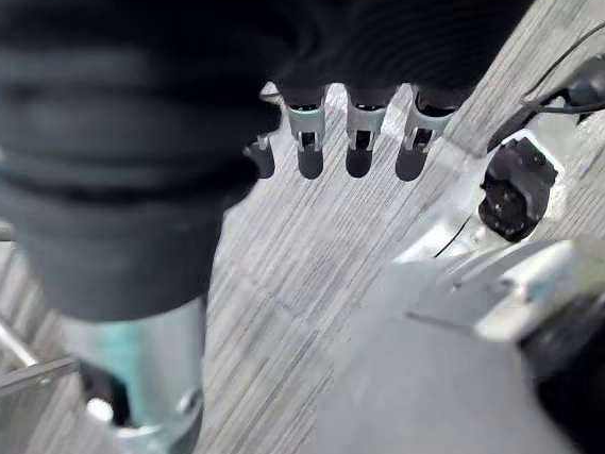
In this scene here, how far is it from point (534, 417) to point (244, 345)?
60.8 cm

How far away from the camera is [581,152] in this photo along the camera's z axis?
0.480m

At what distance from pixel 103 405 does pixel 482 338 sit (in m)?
0.135

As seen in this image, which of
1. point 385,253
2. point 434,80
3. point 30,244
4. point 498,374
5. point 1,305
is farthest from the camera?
point 1,305

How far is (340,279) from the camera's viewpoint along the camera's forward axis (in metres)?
0.587

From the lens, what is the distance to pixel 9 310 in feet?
2.924

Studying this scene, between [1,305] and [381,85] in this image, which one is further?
[1,305]

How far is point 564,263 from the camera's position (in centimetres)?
14.2

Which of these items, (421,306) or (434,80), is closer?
(434,80)

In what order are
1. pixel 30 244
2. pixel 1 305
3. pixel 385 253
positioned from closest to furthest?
pixel 30 244 < pixel 385 253 < pixel 1 305

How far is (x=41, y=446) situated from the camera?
85.3cm

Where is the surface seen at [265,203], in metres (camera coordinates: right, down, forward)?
(-0.073, -0.046, 0.639)

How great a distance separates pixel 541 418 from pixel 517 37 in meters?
0.620

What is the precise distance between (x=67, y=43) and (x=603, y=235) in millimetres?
647

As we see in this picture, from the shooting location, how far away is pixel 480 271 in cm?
16.8

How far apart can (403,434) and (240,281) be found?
1.778ft

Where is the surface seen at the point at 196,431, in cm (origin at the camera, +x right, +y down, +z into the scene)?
(-2.9, 5.6, 8.7)

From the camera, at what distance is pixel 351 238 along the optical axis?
0.586m

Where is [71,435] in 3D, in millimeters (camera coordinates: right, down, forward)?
(-594, 537, 817)

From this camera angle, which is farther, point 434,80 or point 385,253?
point 385,253

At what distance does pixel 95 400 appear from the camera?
0.219 ft

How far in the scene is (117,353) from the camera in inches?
2.52

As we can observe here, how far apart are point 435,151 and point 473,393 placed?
499 millimetres
